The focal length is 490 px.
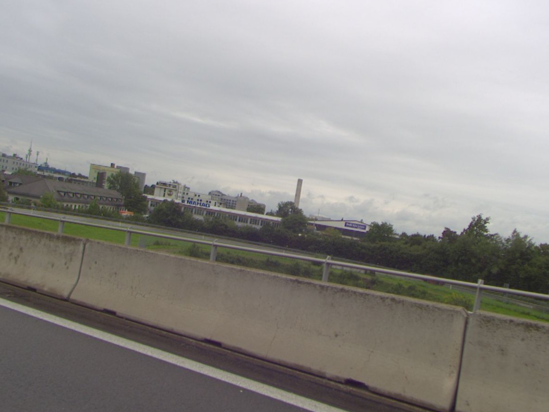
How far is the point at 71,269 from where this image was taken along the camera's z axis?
319 inches

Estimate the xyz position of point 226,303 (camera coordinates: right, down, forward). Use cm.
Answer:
(-63, 125, 639)

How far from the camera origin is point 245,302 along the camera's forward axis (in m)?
6.24

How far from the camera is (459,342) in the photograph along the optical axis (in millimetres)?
4863

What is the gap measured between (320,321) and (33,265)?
5.71 meters

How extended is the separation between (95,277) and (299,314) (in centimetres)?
373

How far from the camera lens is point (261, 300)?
615 centimetres

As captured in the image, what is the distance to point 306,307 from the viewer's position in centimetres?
579

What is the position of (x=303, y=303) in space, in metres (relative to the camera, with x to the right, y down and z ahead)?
(0.35, 1.14, 5.82)

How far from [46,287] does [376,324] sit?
5.76 m

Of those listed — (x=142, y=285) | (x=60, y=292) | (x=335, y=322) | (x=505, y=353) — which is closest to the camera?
(x=505, y=353)

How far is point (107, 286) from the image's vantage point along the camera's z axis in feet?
24.9

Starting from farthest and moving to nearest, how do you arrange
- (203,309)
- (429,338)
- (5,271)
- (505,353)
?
1. (5,271)
2. (203,309)
3. (429,338)
4. (505,353)

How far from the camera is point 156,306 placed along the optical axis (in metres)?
6.96

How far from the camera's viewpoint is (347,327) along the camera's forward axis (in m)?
5.49

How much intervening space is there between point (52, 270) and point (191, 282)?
10.2ft

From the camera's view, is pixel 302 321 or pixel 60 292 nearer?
pixel 302 321

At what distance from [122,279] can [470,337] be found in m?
5.03

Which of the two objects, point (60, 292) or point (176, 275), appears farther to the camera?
point (60, 292)

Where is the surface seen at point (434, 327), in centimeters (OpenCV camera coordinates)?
(167, 122, 500)

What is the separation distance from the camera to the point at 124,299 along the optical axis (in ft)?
23.9

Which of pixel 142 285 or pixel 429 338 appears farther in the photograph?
pixel 142 285

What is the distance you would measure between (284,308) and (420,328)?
1.67m
